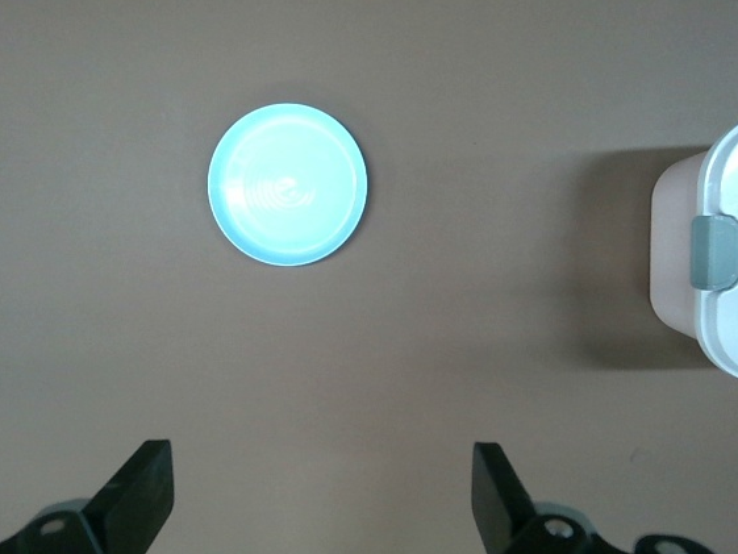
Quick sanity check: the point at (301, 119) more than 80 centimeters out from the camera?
Nope

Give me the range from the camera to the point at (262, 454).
63.1 centimeters

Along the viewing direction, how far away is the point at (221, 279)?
61.3 centimeters

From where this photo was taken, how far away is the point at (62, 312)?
62.0 centimeters

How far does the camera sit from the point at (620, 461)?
62.3 centimeters

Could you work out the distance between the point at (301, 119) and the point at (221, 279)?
21.3 centimeters

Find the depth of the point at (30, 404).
63.2 centimeters

